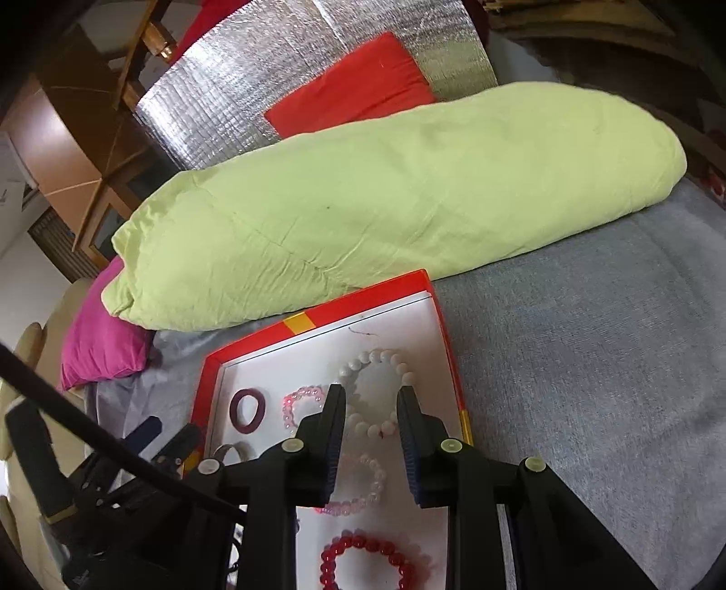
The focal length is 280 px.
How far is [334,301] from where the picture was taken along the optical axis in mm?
235

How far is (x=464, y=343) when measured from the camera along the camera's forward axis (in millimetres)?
194

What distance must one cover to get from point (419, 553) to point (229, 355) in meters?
0.27

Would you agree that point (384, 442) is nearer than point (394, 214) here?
Yes

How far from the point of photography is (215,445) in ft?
0.80

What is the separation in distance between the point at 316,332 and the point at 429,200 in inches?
5.99

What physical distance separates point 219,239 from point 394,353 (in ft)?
0.66

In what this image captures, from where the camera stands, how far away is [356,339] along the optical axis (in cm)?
23.2

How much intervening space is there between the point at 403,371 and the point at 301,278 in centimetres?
13.2

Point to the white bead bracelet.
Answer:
(363,361)

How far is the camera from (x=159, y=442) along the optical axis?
1.009 feet

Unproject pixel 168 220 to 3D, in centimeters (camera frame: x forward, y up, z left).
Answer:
(28.9, 13.4, 27.1)

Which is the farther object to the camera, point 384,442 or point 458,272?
point 458,272

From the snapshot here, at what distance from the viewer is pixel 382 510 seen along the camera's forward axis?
14.3 centimetres

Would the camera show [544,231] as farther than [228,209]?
No

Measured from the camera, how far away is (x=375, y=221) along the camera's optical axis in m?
0.21

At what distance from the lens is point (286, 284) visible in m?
0.26

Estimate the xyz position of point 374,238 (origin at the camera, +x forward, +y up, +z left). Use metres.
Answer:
(0.220, 0.066, -0.005)
